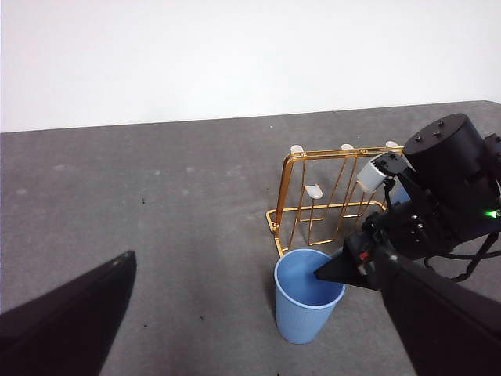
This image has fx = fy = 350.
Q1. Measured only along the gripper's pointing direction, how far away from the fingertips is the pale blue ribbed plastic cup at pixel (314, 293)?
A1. That'd be 27.5 centimeters.

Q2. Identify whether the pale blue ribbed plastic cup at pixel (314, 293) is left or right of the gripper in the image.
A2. I'd say right.

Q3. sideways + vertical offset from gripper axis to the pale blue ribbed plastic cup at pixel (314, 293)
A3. Go 7.6 centimeters right and 22.1 centimeters down.

